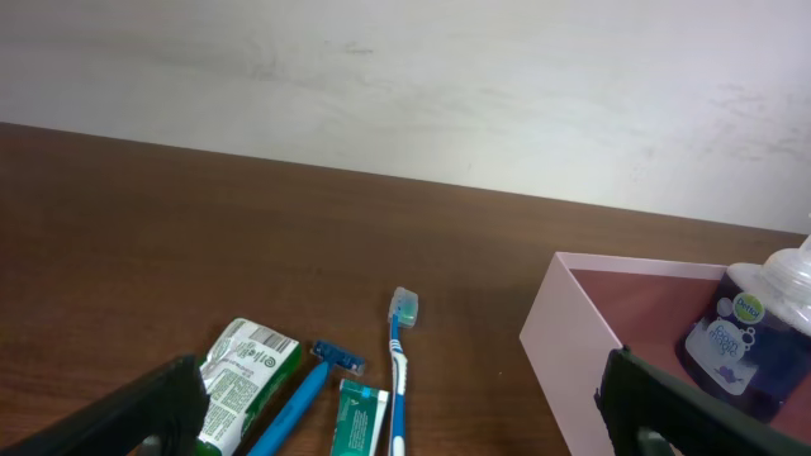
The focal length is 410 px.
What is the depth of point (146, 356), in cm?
28.4
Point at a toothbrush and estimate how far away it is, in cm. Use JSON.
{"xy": [403, 302], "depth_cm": 36.0}
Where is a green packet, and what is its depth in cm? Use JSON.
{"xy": [249, 365], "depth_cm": 25.4}
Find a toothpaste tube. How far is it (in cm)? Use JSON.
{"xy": [364, 400], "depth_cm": 27.1}
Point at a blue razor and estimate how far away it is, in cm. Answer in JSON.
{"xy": [333, 355], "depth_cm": 30.0}
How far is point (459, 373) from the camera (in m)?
0.319
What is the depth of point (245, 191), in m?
0.513
